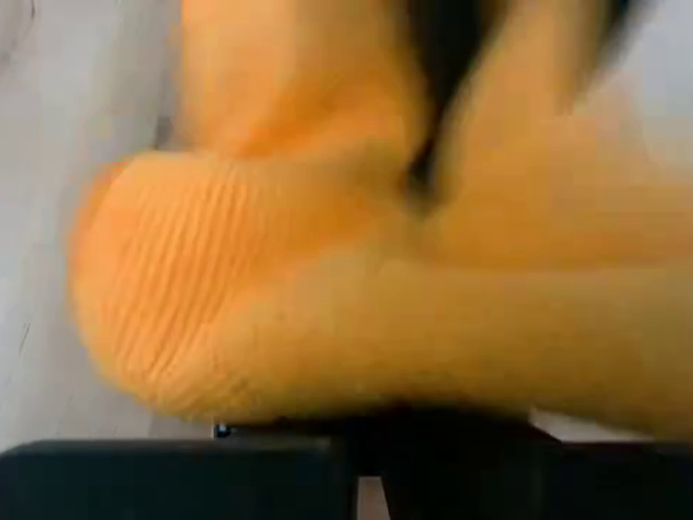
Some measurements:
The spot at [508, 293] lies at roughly 6 cm from the camera.
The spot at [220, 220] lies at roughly 7 cm from the camera.
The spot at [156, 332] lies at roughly 6 cm from the camera.
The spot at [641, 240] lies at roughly 7 cm from the camera.
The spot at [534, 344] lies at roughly 6 cm from the camera.
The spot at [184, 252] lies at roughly 7 cm from the camera.
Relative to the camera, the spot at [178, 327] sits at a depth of 6 cm.
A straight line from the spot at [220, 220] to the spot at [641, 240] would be 6 cm long.
